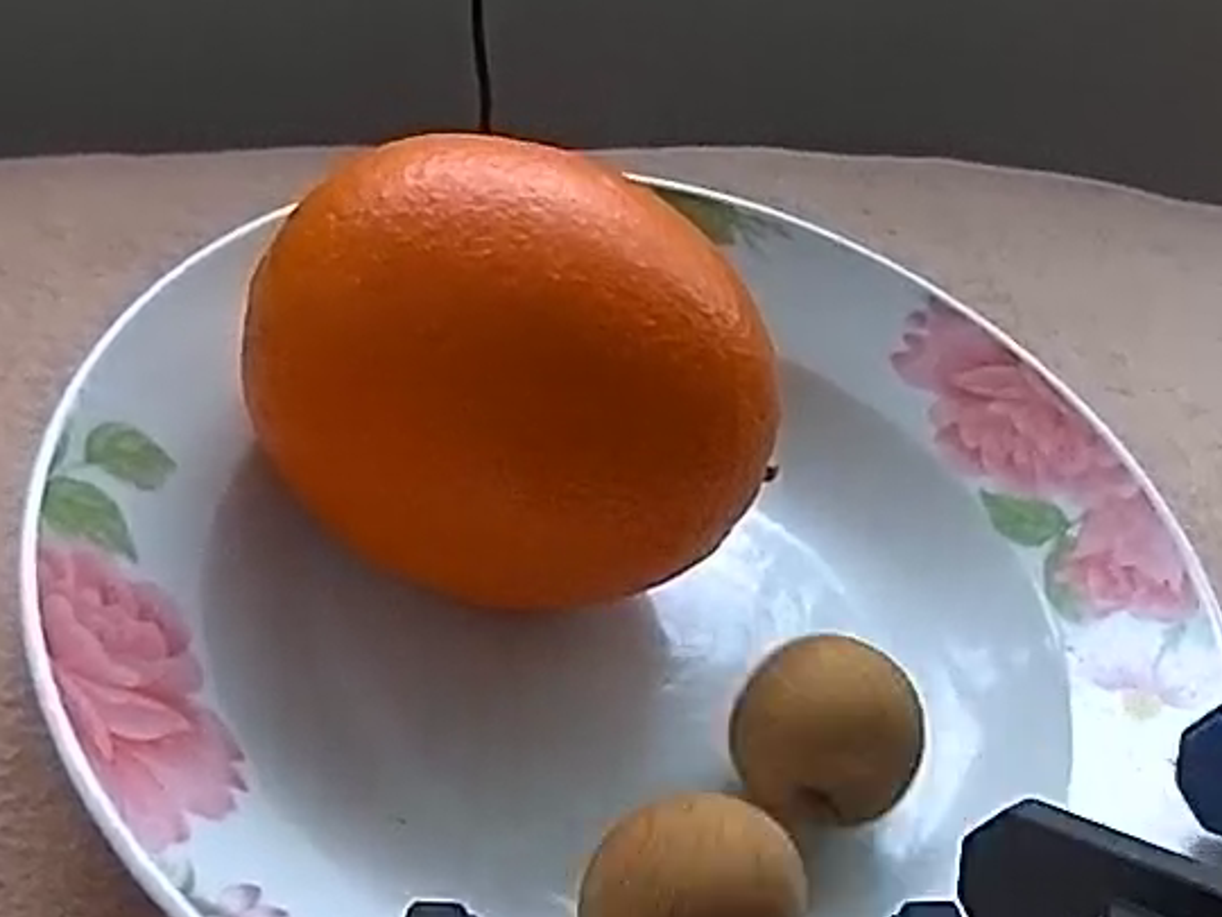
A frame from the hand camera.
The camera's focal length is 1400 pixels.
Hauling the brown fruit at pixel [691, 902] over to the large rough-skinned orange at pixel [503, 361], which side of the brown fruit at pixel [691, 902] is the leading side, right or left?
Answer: left
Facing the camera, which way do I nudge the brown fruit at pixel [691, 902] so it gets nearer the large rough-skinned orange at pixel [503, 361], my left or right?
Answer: right
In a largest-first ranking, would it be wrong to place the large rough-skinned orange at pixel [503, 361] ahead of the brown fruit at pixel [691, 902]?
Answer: no
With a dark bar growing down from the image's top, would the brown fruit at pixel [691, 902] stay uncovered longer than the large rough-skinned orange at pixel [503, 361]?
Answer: yes
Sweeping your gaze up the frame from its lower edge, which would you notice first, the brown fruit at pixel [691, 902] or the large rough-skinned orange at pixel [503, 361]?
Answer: the brown fruit
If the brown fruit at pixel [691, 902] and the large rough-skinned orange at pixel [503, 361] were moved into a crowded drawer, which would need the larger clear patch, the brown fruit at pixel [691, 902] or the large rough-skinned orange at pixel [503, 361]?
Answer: the large rough-skinned orange
